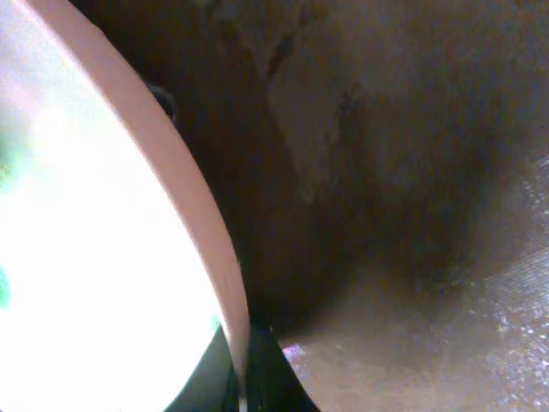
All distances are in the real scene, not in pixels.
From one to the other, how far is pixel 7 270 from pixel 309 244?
0.126 m

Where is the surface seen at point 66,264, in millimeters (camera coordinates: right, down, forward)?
(-72, 20, 122)

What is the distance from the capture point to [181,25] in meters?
0.072

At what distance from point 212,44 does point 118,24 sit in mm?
23

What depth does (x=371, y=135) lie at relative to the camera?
0.068 meters

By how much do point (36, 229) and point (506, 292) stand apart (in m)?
0.133

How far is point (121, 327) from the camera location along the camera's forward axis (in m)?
0.124

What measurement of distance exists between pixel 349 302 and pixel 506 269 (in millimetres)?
31

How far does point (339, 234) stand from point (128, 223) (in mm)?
59

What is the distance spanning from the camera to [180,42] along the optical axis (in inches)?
2.90

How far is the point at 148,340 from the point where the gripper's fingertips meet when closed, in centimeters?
4.4

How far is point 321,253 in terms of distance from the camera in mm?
83

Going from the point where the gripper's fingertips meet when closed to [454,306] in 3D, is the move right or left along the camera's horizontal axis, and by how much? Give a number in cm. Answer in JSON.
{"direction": "right", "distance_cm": 4.4}

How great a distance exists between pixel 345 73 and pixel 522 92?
0.086 ft

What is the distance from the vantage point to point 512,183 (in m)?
0.064

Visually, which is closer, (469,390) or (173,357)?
(469,390)

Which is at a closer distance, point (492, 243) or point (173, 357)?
point (492, 243)

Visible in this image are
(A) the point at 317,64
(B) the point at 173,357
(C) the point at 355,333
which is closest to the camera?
(A) the point at 317,64

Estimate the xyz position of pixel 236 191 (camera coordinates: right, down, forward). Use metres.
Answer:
(-0.009, -0.003, 0.084)

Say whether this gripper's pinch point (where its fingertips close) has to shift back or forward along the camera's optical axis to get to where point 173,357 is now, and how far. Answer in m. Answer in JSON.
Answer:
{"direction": "forward", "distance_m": 0.024}

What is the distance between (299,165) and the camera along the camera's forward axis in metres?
0.076

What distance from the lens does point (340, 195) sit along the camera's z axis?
0.076m

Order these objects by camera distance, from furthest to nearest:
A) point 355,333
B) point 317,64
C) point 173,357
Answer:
point 173,357
point 355,333
point 317,64

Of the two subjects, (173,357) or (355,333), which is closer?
(355,333)

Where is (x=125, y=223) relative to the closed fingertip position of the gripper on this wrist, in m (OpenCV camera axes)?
(-0.034, -0.029, 0.008)

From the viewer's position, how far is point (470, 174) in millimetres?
65

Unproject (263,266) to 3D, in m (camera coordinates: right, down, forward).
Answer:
(-0.003, 0.015, 0.091)
